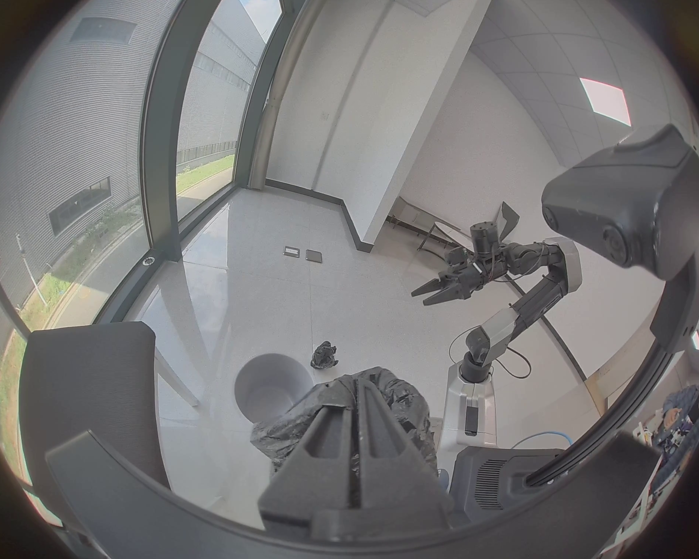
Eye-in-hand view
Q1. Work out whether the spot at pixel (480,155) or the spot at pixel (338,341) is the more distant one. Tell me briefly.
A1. Farther: the spot at pixel (480,155)

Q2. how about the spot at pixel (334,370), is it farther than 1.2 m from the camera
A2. nope

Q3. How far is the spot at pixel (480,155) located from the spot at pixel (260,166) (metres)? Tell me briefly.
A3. Just about 3.12 m.

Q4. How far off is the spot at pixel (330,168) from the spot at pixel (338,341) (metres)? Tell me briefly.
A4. Roughly 2.26 m.

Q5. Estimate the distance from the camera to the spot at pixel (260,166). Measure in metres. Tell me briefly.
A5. It's 1.85 m away.

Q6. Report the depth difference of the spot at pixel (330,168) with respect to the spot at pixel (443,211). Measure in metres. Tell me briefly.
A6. -0.51 m, approximately.

